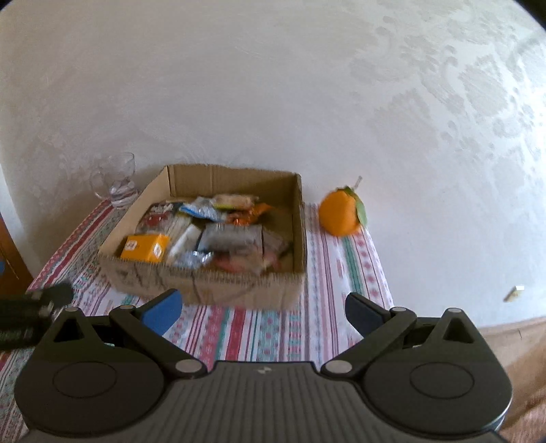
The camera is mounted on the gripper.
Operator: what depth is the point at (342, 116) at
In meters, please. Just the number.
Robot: 0.40
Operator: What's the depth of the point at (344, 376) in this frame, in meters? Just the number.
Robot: 0.05
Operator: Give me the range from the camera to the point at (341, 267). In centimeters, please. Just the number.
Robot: 38
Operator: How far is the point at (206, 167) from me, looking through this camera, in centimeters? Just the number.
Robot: 45
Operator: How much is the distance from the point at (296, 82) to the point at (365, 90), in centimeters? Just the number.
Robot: 12
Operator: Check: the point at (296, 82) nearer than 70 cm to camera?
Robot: yes
